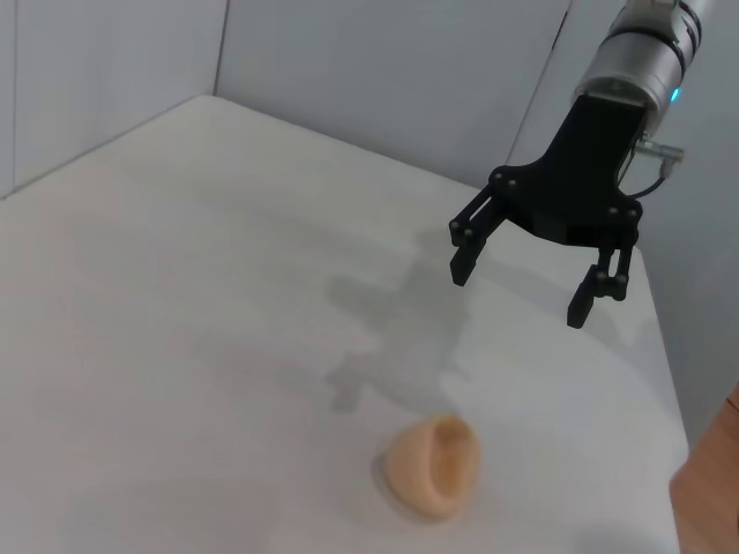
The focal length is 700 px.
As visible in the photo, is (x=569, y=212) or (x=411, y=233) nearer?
(x=569, y=212)

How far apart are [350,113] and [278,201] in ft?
0.723

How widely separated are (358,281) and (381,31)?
0.349 metres

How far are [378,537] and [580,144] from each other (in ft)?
0.869

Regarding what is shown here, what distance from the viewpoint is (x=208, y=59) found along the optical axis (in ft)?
2.742

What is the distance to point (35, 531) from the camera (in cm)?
35.0

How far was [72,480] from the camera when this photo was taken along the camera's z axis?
0.379 metres

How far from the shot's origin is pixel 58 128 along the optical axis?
606 mm

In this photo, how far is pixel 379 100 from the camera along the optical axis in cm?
85.4

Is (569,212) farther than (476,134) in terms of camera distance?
No

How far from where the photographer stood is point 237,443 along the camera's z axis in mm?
430

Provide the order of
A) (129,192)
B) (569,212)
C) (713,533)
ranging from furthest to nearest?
(713,533) > (129,192) > (569,212)

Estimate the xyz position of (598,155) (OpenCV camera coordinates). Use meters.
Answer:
(0.145, -0.076, 0.432)

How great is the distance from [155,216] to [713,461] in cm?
127.1

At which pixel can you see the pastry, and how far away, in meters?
(432, 465), 0.441 meters

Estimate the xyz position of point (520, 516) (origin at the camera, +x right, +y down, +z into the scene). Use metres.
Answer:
(0.099, 0.148, 0.444)

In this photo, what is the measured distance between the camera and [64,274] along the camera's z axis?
1.705 feet

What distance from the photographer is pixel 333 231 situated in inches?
26.82
